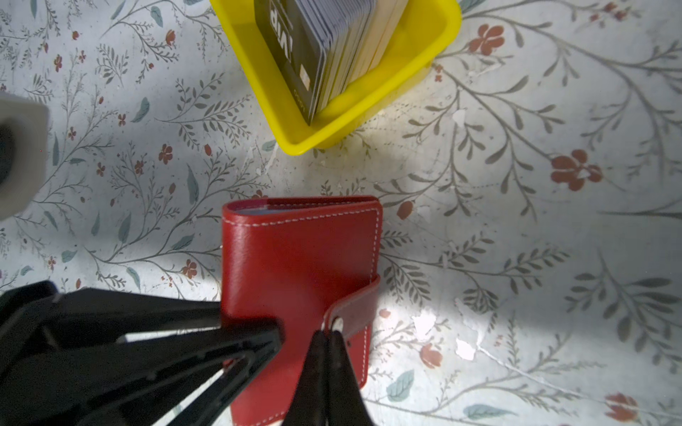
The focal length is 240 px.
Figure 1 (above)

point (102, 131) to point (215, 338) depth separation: 146 mm
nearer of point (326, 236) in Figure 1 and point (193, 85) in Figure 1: point (326, 236) in Figure 1
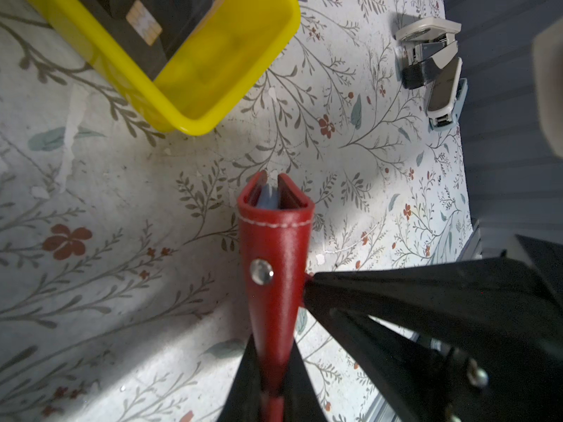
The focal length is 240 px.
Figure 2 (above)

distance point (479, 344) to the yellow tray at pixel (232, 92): 108 mm
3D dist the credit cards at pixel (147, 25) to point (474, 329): 138 mm
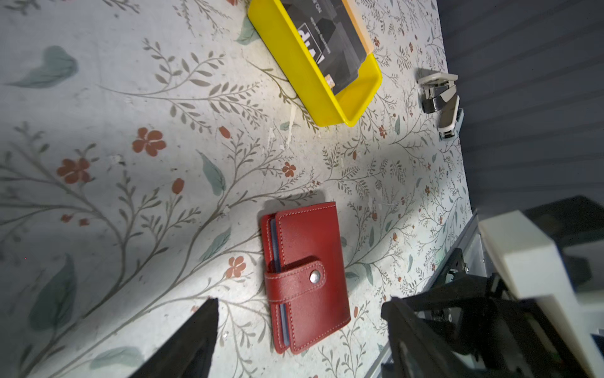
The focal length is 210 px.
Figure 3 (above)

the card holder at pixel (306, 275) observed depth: 165 mm
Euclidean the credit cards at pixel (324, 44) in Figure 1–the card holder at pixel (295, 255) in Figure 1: 89 mm
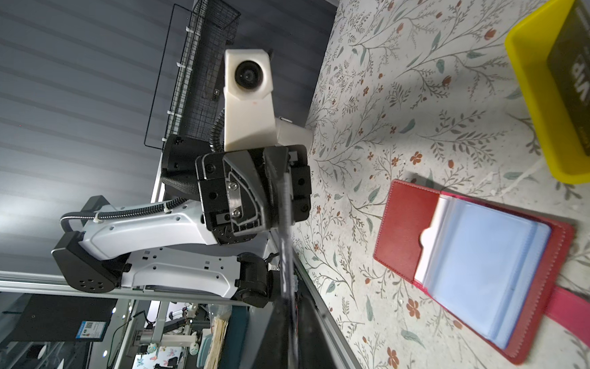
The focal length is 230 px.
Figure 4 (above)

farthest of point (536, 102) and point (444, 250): point (444, 250)
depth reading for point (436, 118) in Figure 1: 135 mm
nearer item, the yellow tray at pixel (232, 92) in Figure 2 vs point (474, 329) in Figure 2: point (474, 329) in Figure 2
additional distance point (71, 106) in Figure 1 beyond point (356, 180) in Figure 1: 104 mm
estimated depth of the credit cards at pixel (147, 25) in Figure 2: 86 mm
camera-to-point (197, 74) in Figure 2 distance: 125 mm
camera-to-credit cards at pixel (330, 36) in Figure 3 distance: 177 mm
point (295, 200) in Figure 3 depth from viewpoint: 196 mm
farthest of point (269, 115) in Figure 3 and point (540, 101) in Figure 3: point (540, 101) in Figure 3
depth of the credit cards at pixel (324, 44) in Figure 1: 109 mm
